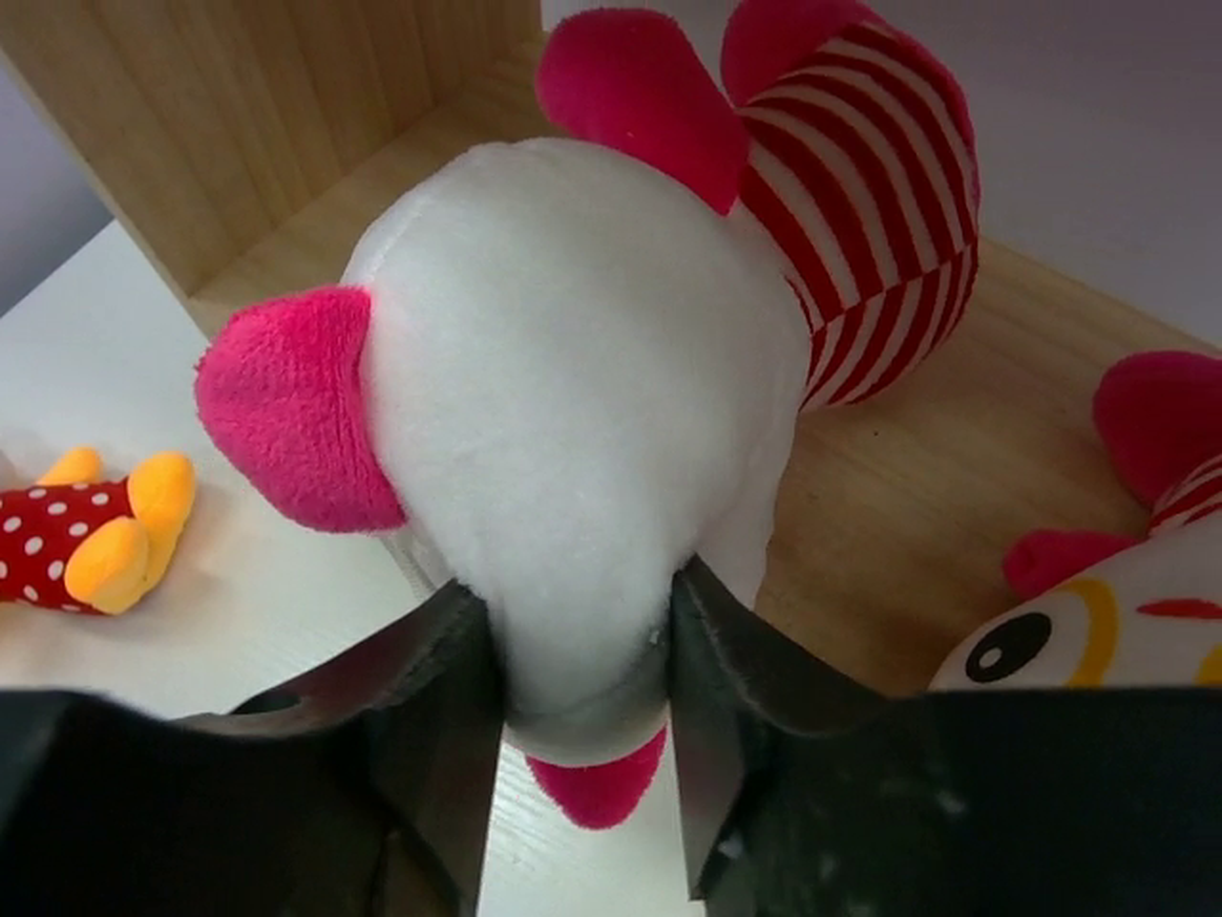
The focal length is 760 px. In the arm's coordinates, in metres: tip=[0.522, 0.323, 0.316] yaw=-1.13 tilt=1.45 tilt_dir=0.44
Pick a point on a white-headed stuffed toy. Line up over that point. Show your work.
White-headed stuffed toy: at (558, 367)
Where the gripper would land: (588, 561)
Offset right in the image: about -0.004 m
Offset up in the image: about 0.011 m
Image right, in the arm's axes = (cos(yaw), sin(yaw)) = (cos(-1.13), sin(-1.13)) = (0.427, -0.904)
Image up, in the arm's axes = (-sin(yaw), cos(yaw)) = (0.904, 0.427)
Move = offset right * image right + offset up * image up = -0.004 * (0.427, -0.904) + 0.011 * (0.904, 0.427) = (0.008, 0.008) m
New position = tip + move = (0.522, 0.323) + (0.008, 0.008) = (0.530, 0.331) m
Distance to move = sqrt(0.008^2 + 0.008^2) = 0.011 m
Lined up before moving (within 0.02 m)? 0.011 < 0.02, so yes
